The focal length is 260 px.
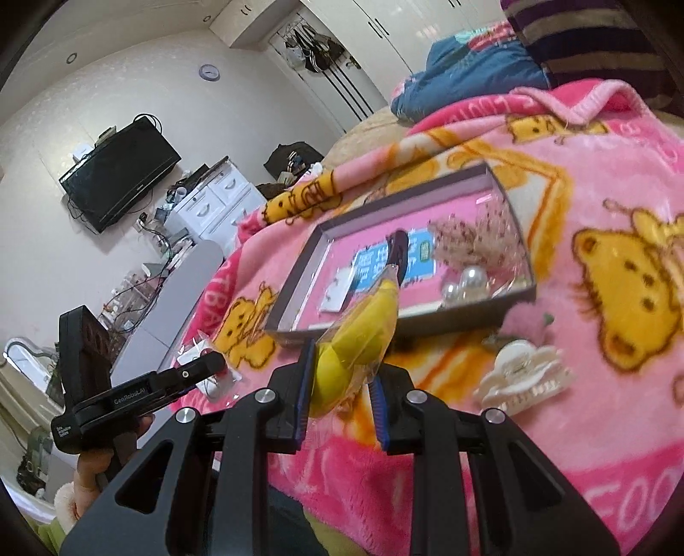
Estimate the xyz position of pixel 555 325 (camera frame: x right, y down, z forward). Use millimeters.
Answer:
(170, 34, 155)

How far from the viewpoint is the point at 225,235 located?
1.416m

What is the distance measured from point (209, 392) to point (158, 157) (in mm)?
1800

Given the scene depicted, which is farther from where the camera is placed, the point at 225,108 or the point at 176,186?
the point at 225,108

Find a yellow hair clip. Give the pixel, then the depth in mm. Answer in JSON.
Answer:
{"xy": [359, 338], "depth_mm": 94}

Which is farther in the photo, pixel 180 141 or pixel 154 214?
pixel 180 141

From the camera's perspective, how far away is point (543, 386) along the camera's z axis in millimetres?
121

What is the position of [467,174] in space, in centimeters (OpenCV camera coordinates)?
(17.6, -15.1, 31.5)

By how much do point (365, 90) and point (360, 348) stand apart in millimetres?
3360

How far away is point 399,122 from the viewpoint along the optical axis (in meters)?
0.910

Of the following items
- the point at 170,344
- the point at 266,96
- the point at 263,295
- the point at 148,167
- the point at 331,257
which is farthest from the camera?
the point at 266,96

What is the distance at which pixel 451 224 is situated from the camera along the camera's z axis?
0.263 m

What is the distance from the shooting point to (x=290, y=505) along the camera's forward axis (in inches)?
7.33

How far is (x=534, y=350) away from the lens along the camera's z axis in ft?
0.431

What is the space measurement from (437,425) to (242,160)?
234.1 centimetres

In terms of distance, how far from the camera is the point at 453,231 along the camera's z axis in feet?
0.848

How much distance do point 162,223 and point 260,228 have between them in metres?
1.142

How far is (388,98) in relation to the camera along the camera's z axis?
211.6 centimetres
